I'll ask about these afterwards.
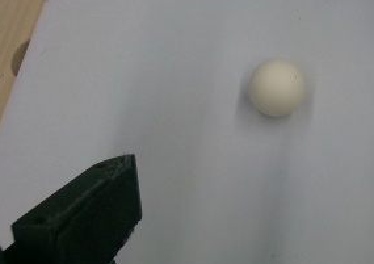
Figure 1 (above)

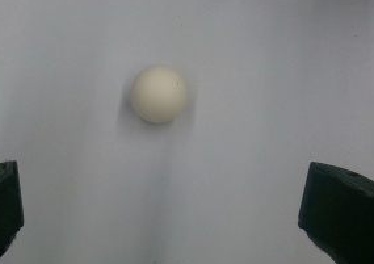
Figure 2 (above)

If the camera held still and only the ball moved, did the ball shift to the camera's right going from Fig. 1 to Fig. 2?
No.
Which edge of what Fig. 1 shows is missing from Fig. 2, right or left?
Left.
